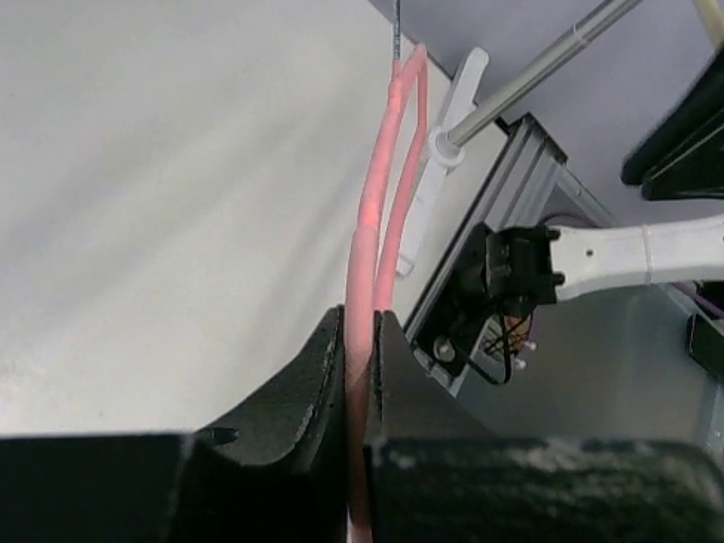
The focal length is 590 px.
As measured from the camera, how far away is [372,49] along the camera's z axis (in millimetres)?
740

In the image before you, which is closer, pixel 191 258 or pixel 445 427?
pixel 445 427

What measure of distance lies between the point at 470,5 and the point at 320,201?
35.8 centimetres

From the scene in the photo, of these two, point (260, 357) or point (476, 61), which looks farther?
point (476, 61)

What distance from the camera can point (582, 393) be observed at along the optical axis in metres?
0.756

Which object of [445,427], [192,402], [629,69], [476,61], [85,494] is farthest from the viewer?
[476,61]

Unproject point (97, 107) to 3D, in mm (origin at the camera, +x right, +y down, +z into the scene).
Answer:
(-248, -154, 552)

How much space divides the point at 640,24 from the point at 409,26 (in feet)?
1.027

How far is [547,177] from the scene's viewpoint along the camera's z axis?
0.836 m

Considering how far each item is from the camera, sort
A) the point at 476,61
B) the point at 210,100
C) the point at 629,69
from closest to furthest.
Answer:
the point at 210,100, the point at 629,69, the point at 476,61

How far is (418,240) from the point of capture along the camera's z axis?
67.0cm

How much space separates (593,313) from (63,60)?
70.7 centimetres

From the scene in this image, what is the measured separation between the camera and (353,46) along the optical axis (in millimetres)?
726

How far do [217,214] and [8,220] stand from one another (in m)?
0.176

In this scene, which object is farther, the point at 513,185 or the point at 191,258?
the point at 513,185

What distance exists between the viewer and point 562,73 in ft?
2.507

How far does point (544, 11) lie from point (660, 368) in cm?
53.2

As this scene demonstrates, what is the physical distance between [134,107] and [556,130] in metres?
0.571

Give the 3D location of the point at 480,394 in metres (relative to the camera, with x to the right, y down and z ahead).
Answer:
(0.139, 0.143, 0.679)

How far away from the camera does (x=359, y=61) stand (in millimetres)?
724

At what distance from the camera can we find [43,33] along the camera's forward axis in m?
0.547

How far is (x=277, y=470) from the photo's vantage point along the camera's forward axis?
4.4cm

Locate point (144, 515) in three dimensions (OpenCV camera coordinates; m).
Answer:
(-0.012, 0.013, 0.032)
